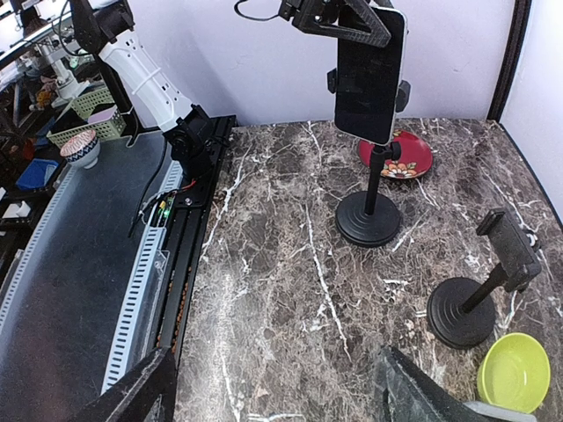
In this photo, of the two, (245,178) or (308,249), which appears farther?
(245,178)

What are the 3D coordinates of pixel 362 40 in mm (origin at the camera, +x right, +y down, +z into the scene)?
(81, -155, 236)

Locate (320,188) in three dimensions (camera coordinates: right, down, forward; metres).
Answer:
(0.089, -0.043, 0.561)

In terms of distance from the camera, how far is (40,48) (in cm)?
59.2

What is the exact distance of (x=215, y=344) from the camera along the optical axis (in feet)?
1.321

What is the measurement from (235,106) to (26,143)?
3.115 meters

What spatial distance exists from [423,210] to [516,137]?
40.7 centimetres

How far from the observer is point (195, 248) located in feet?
1.692

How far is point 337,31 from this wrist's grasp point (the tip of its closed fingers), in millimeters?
268

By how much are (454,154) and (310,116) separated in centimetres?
36.8

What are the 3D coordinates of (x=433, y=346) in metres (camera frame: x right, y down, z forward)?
(0.222, 0.187, 0.349)

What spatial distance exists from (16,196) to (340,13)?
3.260 feet

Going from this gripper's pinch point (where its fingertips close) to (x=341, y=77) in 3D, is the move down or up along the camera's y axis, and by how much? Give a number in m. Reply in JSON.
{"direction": "up", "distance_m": 0.191}

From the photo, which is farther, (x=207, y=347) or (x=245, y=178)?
(x=245, y=178)

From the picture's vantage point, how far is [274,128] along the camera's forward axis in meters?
0.701

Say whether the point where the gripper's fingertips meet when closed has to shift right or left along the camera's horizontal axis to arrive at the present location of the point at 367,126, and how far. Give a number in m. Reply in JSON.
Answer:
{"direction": "right", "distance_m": 0.102}

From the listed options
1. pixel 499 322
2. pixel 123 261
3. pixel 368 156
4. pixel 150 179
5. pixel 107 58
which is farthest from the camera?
pixel 150 179

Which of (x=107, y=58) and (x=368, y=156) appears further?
(x=368, y=156)

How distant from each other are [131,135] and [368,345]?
0.791 meters

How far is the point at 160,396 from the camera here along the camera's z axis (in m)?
0.080

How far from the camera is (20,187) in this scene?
3.176 ft

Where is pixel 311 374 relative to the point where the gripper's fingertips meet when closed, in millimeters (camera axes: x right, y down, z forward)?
(51, 164, 264)

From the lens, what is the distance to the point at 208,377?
1.217ft

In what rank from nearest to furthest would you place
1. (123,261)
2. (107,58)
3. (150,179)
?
(107,58), (123,261), (150,179)

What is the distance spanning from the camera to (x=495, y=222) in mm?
230

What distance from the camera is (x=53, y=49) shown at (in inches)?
24.10

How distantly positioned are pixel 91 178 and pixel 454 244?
2.755 ft
